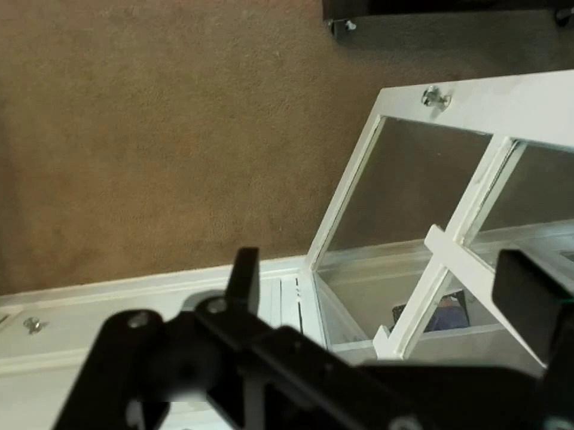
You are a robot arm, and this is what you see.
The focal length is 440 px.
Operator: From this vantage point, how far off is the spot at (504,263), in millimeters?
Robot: Around 152 millimeters.
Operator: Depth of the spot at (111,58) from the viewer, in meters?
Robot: About 1.041 meters from the camera.
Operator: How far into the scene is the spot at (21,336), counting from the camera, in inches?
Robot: Roughly 37.1 inches from the viewpoint.
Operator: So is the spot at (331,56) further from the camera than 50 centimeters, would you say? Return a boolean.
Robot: True
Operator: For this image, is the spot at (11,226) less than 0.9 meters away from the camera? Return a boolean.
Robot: False
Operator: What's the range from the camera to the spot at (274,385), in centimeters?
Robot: Close to 8.8 centimeters.
